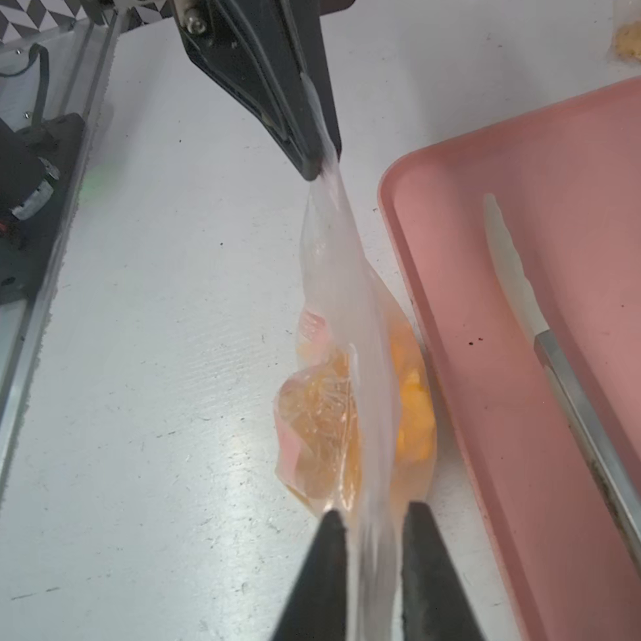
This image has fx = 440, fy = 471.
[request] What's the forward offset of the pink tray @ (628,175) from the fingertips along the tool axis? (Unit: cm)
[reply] 22.0 centimeters
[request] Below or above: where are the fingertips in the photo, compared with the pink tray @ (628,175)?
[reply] Below
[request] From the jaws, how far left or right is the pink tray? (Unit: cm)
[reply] Right: 17.9 centimeters
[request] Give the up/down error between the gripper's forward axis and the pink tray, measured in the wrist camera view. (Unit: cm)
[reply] Up: 1.7 centimeters
